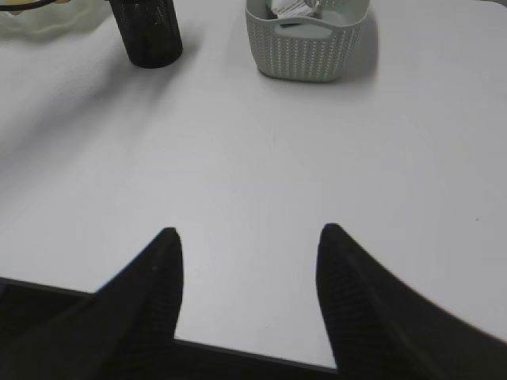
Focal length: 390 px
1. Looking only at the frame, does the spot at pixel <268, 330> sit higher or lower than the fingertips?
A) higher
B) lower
B) lower
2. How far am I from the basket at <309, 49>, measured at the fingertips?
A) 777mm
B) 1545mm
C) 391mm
C) 391mm
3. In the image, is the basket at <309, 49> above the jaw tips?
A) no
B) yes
B) yes
